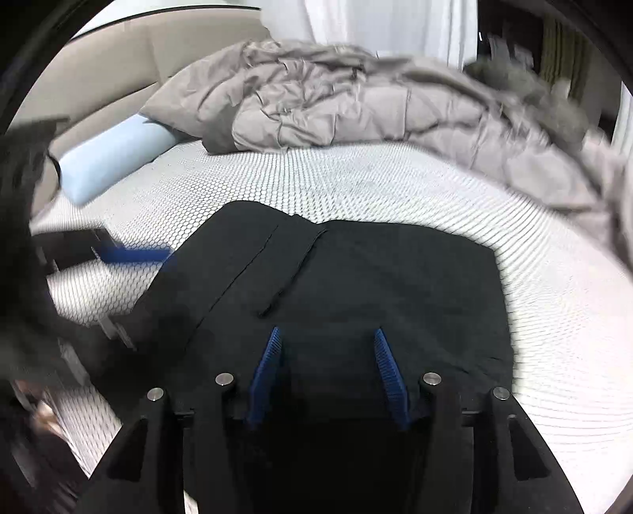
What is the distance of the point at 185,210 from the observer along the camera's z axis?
13.39 inches

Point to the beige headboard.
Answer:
(110, 71)

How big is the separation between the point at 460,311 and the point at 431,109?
503 millimetres

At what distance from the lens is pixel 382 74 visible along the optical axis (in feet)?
1.686

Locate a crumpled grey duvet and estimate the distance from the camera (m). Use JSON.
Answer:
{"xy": [376, 103], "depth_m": 0.461}

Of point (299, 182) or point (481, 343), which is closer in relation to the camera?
point (481, 343)

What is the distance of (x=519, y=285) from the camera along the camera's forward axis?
0.715 feet

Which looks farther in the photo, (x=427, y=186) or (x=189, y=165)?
(x=189, y=165)

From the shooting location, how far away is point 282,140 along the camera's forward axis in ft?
1.594

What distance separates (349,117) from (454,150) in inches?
9.56

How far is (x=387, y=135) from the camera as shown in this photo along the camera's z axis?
0.484 meters

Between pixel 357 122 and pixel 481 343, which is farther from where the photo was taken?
pixel 357 122

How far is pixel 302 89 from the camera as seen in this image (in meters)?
0.547

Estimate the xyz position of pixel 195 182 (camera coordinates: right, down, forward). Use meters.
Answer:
(-0.260, -0.179, 0.417)

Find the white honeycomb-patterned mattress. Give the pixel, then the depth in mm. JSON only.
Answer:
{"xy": [316, 185], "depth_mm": 370}

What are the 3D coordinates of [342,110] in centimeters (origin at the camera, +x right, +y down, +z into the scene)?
(3.9, -37.4, 47.8)

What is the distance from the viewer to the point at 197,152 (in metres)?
0.566

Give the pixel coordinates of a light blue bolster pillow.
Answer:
(115, 157)

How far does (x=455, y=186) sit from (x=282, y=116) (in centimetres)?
41.7

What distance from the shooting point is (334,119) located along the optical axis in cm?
47.9
